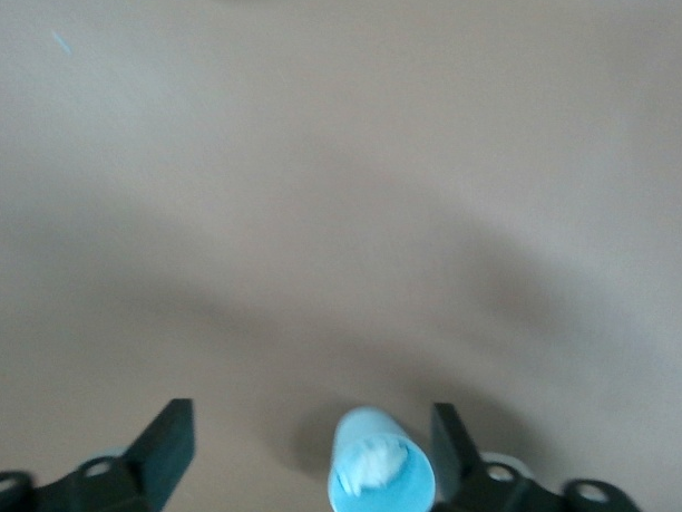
Is the point at (126,215) less than 90 centimetres out from the lens? Format: JSON
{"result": true}
Report the depth difference of the point at (80,56) with respect to the point at (7,489). Report lengths in centimetres. Roughly is fine. Format: JSON
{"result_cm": 26}
I want to know how far the point at (564,59) is from the camera. Report lengths in centimetres. Roughly is fine. Format: JSON
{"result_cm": 39}
